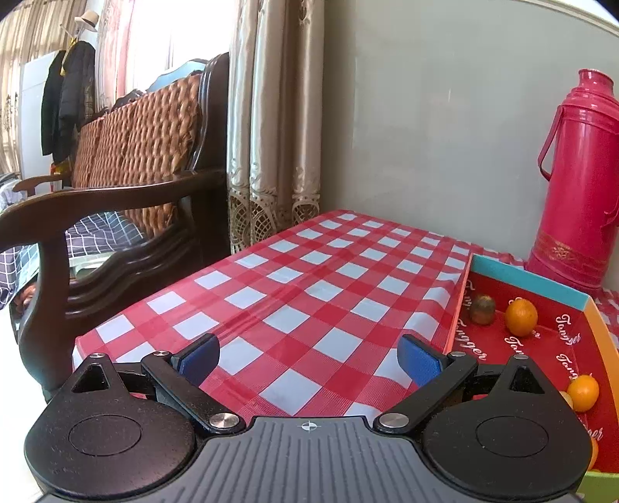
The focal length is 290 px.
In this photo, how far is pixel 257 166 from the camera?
0.535 metres

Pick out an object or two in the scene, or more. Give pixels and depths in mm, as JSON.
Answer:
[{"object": "tray", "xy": [530, 279], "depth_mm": 246}]

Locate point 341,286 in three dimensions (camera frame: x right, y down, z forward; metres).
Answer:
(0.035, 0.021, 0.316)

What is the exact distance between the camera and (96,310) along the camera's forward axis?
1.507 ft

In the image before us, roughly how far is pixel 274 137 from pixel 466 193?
386 millimetres

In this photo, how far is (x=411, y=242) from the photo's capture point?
1.478 feet

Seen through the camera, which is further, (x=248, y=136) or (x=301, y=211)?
(x=301, y=211)

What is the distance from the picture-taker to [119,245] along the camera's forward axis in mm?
657

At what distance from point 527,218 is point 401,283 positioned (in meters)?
0.325

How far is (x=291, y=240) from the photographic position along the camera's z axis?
1.400ft

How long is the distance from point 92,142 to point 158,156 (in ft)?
2.990

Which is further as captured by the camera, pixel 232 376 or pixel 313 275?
pixel 313 275

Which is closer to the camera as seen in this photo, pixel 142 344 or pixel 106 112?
pixel 142 344

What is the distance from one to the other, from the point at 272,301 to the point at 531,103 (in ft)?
1.789

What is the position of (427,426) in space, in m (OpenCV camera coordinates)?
(0.027, 0.037, 0.056)

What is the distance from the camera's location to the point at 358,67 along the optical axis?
497 millimetres

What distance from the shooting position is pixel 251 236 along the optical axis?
1.976 ft

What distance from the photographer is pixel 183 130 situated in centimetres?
61.7
